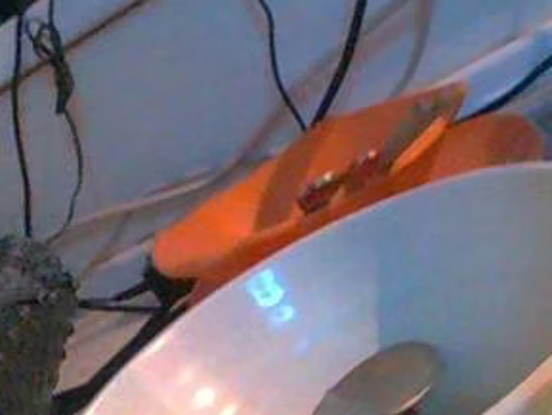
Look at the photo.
Okay, the surface at [176, 140] versus the surface at [274, 341]: which one's closer to the camera? Answer in JSON. -> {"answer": "surface at [274, 341]"}
When you look at this photo, can you tell me which of the two, the surface at [447, 400] or the white bowl at [400, 308], is positioned farther away from the camera that took it? Answer in JSON. -> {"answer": "white bowl at [400, 308]"}
Check if the surface at [197, 414] is closer to camera than the surface at [371, 14]. Answer in JSON. -> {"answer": true}
Give the depth of the surface at [352, 320] relative to the camera. (Unit: cm) Answer in JSON. -> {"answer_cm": 25.8}
Tell me how far into the scene the surface at [241, 335] sits, measured from the camera. (Unit: cm) Answer in JSON. -> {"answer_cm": 26.5}
